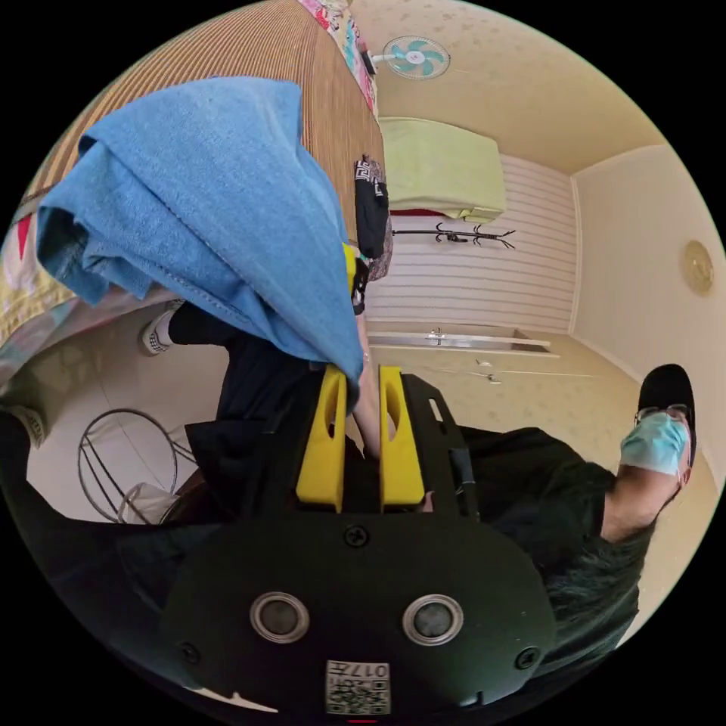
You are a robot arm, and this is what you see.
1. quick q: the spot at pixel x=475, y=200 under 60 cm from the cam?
No
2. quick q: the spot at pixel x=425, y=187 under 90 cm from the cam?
No
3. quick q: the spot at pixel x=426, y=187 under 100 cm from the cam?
No
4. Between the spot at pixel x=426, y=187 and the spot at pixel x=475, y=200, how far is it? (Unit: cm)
About 46.8 cm
